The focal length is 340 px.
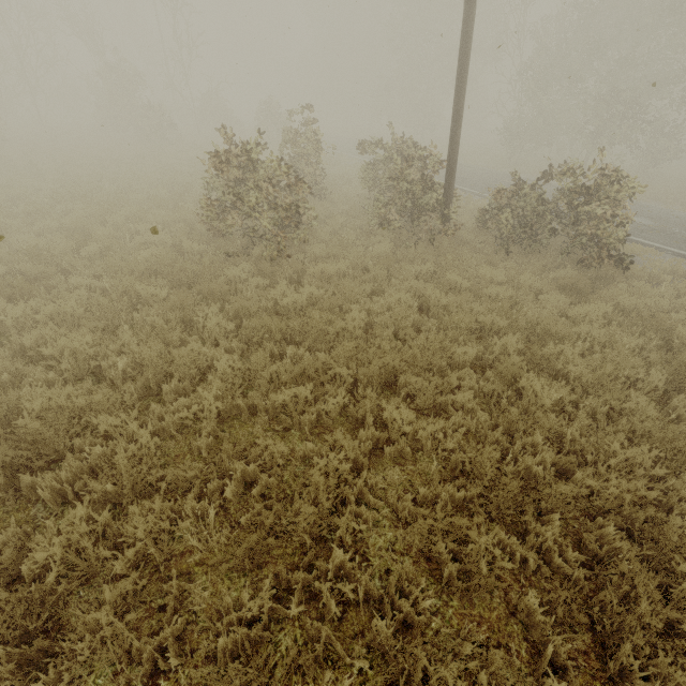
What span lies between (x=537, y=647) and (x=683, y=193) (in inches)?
998

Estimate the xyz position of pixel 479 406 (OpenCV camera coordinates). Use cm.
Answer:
(210, 98, 527)

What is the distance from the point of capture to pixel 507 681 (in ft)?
8.30

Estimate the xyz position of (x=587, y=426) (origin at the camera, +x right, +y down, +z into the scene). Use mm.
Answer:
(3623, 1229, 5074)

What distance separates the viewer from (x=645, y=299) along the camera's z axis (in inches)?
289

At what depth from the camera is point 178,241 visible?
29.4ft

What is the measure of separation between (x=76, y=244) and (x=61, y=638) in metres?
8.57

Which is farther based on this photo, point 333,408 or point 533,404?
point 533,404

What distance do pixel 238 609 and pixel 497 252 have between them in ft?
32.8

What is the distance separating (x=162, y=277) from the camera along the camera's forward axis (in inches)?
303

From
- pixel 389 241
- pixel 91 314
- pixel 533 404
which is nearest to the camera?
pixel 533 404

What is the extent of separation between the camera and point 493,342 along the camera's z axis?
585cm

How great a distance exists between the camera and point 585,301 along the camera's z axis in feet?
24.9

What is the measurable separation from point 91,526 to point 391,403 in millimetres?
3348

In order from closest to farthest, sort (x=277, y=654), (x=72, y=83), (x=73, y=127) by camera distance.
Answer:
(x=277, y=654) < (x=73, y=127) < (x=72, y=83)

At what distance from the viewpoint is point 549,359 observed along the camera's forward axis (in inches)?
225

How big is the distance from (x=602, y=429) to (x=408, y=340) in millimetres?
3063

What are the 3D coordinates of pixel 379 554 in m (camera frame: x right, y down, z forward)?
(0.37, 2.14, 3.47)

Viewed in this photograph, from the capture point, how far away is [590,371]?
5.40 m

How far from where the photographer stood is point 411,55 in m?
32.9

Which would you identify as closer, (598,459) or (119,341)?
(598,459)

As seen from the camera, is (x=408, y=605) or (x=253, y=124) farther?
(x=253, y=124)
